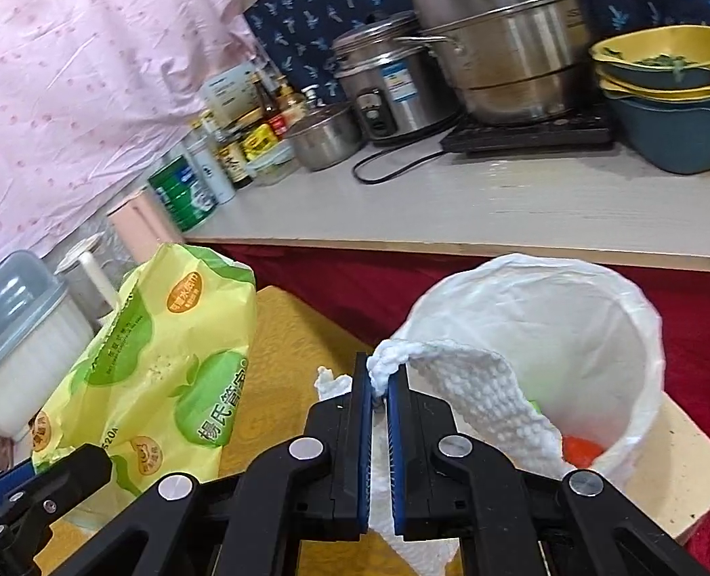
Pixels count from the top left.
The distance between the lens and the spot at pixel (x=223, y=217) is 1.018 m.
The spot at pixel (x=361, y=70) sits 0.760 m from the camera.
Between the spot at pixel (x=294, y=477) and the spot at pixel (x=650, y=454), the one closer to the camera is the spot at pixel (x=294, y=477).
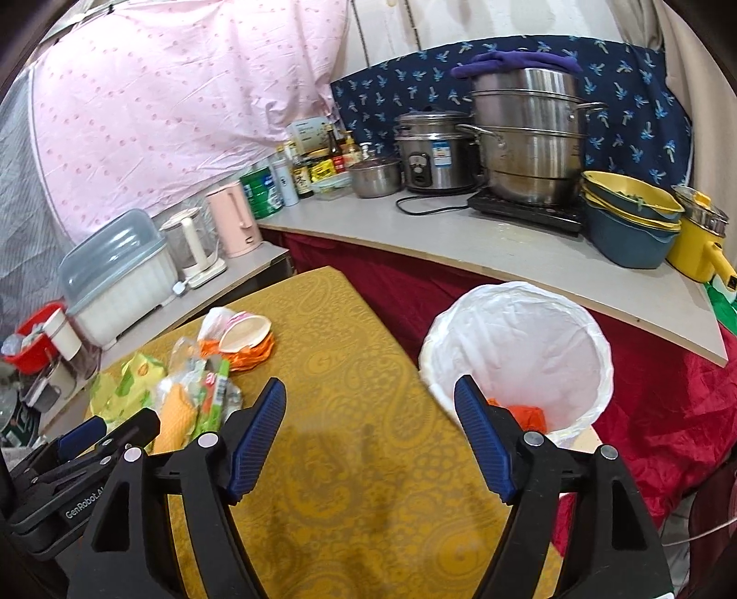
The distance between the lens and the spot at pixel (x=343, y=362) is 0.379 m.
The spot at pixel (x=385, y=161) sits 0.835 m from the camera.
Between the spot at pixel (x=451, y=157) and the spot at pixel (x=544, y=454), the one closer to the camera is the spot at pixel (x=544, y=454).
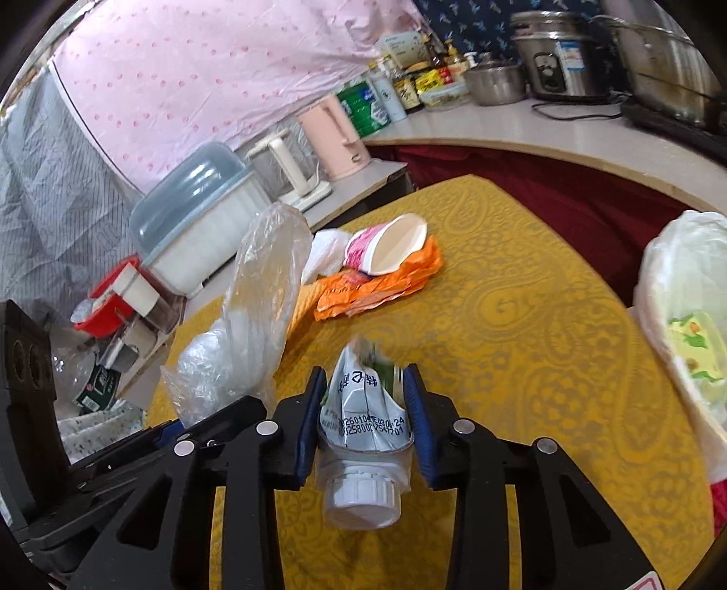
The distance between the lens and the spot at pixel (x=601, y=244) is 0.422 m.
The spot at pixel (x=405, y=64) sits 0.783 m from the camera.
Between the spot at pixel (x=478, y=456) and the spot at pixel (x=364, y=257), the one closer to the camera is the spot at pixel (x=478, y=456).
